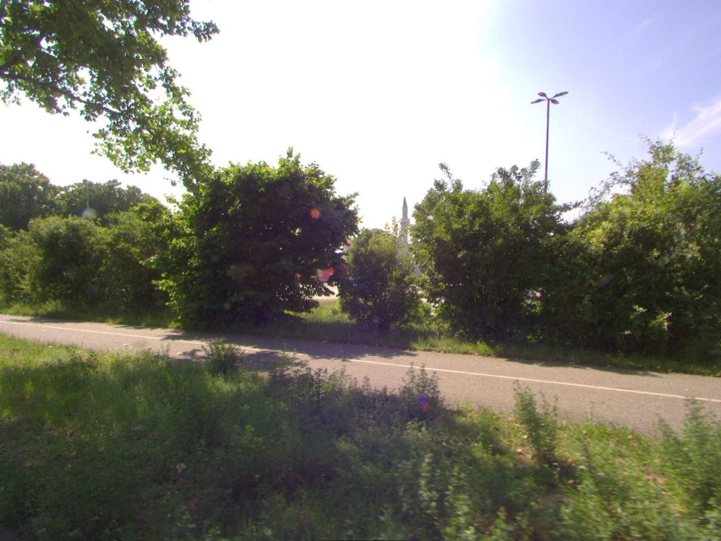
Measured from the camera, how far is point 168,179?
11842 millimetres

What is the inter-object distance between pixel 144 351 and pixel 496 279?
24.1ft

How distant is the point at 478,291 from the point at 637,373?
346cm

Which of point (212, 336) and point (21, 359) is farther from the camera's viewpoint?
point (212, 336)

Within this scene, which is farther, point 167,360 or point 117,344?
point 117,344

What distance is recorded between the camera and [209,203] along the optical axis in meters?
12.7

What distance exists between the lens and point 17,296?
22.7 m

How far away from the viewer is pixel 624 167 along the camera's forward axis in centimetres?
838

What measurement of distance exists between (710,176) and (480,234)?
13.3 ft

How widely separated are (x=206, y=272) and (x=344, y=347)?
17.2 feet

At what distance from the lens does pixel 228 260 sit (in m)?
14.0

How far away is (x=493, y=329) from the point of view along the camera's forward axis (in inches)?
390

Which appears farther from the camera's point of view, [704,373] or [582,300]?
[582,300]

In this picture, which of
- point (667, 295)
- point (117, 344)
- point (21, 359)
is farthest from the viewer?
point (117, 344)

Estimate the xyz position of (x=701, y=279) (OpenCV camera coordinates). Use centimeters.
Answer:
(608, 15, 787)

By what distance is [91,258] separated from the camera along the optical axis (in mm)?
18924

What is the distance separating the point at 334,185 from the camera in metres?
14.0

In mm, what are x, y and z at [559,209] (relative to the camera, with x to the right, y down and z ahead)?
(4442, -1304, 9895)

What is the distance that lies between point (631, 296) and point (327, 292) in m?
8.96

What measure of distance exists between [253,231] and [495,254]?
713 centimetres

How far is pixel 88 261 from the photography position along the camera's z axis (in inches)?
738

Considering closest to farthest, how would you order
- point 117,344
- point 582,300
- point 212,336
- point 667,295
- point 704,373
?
point 704,373 → point 667,295 → point 582,300 → point 117,344 → point 212,336

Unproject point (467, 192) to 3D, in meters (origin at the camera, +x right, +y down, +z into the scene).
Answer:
(2.42, -1.71, 10.08)
